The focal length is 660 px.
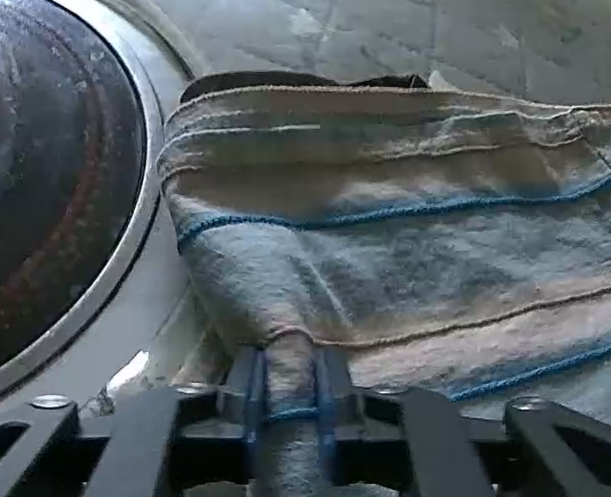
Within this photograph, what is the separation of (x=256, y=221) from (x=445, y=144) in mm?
77

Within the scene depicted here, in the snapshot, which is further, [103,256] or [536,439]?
[103,256]

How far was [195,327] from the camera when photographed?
0.604 feet

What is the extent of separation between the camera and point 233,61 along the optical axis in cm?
26.3

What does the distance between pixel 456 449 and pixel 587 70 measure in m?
0.337

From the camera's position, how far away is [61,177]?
0.680 ft

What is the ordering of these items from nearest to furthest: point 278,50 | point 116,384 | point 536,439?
point 536,439
point 116,384
point 278,50

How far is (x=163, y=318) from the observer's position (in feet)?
0.601

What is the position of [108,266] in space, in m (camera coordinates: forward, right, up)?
(0.190, -0.059, -0.006)

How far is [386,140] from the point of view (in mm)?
210

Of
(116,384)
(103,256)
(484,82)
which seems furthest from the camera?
(484,82)

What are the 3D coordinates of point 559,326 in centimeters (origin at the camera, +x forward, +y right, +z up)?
(19.0, 7.9, -2.5)

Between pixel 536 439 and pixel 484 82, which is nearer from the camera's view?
pixel 536 439

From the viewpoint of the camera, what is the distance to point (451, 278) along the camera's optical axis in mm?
190

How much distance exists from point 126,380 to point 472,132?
145 millimetres

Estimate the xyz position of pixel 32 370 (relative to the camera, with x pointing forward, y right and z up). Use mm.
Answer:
(163, -74, -34)

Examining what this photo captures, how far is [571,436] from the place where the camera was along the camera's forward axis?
0.088 meters

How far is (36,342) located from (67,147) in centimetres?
7.9

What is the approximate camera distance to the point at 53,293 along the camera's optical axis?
181 mm

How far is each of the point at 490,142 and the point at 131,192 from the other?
128mm

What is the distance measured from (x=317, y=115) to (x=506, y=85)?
15.4 cm

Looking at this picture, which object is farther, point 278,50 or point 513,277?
point 278,50

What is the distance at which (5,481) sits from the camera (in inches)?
2.77
